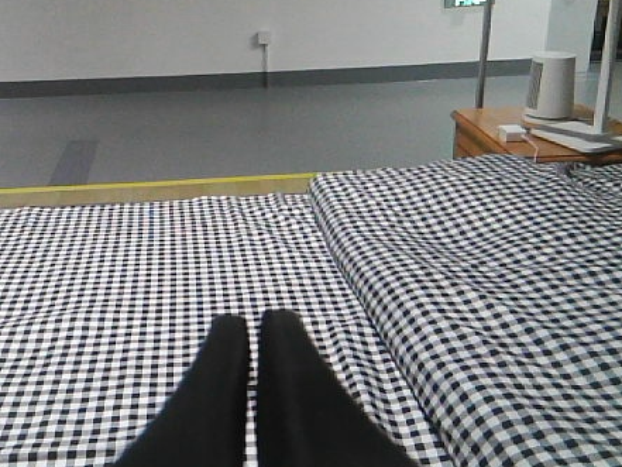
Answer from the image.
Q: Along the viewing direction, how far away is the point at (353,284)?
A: It's roughly 43.0 inches from the lens.
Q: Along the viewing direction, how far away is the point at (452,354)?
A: It's roughly 33.1 inches from the lens.
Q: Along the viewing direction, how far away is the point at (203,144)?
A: It's roughly 137.0 inches from the lens.
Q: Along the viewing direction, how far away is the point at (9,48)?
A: It's roughly 166.6 inches from the lens.
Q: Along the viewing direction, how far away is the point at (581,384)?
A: It's roughly 30.6 inches from the lens.
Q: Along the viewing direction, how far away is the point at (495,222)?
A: It's roughly 46.2 inches from the lens.
